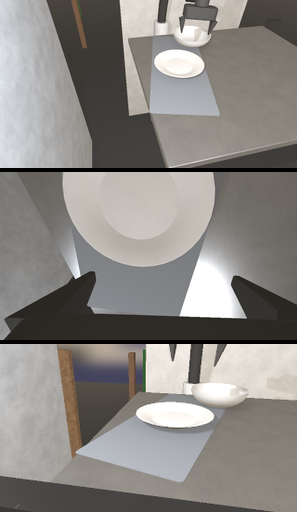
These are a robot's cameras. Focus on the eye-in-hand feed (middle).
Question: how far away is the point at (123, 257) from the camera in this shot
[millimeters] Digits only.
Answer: 274

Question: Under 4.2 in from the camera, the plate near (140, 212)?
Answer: No

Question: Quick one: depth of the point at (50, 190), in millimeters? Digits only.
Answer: 242

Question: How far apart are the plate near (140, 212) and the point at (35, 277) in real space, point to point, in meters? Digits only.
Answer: 0.604

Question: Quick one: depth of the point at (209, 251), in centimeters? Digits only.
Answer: 27.1

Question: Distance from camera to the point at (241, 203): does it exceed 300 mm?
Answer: No

